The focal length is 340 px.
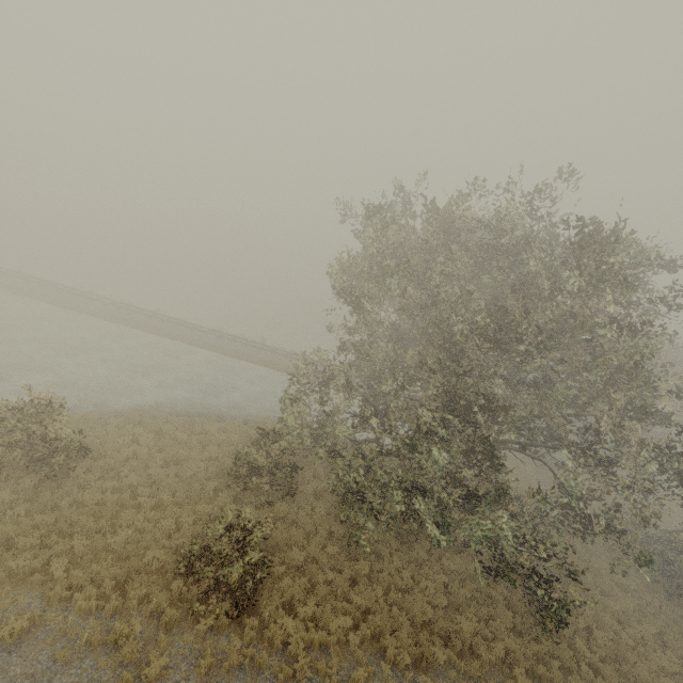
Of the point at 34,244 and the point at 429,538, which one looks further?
the point at 34,244

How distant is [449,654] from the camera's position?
11109 mm

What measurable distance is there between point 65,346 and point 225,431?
14792mm

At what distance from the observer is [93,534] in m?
11.3

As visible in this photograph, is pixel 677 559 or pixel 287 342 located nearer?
pixel 677 559

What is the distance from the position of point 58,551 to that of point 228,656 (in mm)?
6139

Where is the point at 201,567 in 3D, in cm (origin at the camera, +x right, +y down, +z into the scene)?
(-454, 731, 1105)

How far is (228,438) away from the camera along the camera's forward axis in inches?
753

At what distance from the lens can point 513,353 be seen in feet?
35.6

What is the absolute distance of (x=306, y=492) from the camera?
1673 cm

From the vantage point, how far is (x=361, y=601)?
1177 centimetres

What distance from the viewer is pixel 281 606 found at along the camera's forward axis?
1118cm

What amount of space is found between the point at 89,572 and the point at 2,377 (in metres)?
14.8

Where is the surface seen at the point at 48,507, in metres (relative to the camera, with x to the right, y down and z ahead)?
(-10.00, 5.66, 11.66)

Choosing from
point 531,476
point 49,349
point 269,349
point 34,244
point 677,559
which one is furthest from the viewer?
point 34,244

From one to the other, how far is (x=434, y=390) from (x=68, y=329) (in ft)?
99.1

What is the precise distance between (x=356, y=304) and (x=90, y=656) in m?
13.1

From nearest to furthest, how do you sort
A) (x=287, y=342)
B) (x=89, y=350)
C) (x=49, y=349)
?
(x=49, y=349) < (x=89, y=350) < (x=287, y=342)

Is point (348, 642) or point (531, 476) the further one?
point (531, 476)
